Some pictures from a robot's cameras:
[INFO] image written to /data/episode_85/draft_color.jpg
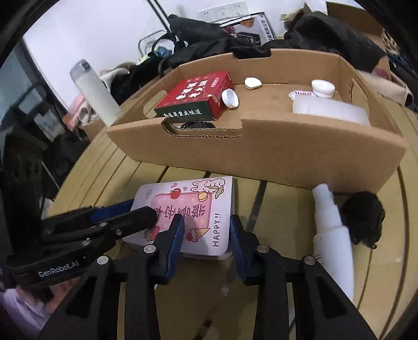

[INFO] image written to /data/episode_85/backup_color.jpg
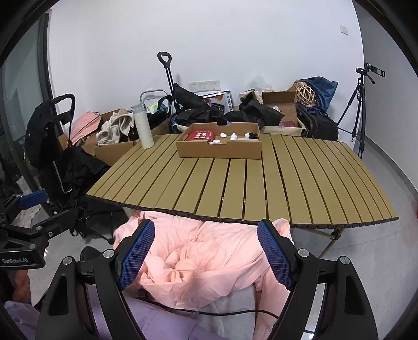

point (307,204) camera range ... 14.3 in
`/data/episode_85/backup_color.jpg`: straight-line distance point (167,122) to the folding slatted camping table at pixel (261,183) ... 35.8 in
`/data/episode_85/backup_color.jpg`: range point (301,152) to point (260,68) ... 31.0 in
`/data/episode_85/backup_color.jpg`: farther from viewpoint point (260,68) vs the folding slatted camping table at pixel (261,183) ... point (260,68)
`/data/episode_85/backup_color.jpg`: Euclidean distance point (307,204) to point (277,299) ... 10.7 in
